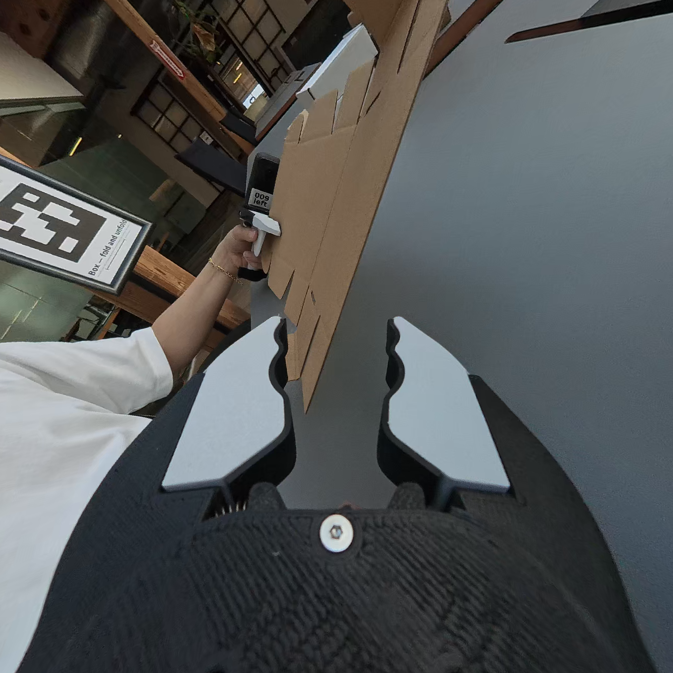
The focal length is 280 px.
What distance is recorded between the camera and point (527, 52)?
1.247 feet

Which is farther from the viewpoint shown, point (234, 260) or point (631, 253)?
point (234, 260)

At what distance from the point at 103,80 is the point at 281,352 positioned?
721.8 cm

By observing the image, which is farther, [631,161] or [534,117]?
[534,117]

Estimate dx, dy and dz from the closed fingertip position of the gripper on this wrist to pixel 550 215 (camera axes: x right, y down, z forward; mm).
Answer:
(177, -93, 90)

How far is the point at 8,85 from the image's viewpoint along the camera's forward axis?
9.804 feet

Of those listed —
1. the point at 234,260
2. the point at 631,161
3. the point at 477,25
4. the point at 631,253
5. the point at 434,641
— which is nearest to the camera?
the point at 434,641

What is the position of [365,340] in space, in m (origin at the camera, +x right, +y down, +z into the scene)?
(0.031, 0.004, 0.296)

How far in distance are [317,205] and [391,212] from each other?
0.15m

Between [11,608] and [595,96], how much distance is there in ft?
2.26

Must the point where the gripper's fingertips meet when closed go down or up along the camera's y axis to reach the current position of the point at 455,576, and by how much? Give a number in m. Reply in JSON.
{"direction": "down", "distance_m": 0.046}

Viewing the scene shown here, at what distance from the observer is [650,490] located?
130 mm

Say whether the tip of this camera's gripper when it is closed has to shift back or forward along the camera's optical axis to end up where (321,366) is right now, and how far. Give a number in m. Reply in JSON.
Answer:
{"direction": "forward", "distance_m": 0.049}

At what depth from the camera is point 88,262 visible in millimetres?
607

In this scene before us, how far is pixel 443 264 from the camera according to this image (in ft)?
0.93

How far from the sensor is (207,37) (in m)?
3.99

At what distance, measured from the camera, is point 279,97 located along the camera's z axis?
9.716ft

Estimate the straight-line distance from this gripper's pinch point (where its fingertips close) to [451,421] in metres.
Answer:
0.08

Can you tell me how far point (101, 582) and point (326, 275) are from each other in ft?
0.65

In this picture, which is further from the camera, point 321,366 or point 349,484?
point 349,484

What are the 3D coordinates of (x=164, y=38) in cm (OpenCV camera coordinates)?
(-268.9, -464.8, 440.7)

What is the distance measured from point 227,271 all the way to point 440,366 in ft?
1.66

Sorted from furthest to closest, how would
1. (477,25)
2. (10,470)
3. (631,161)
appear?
(477,25)
(10,470)
(631,161)

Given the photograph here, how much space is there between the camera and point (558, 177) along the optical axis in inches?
9.79

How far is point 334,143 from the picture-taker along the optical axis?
25.5 cm

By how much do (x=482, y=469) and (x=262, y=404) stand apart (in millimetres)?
58

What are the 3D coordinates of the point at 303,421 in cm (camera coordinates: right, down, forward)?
(-3.4, 8.8, 29.4)
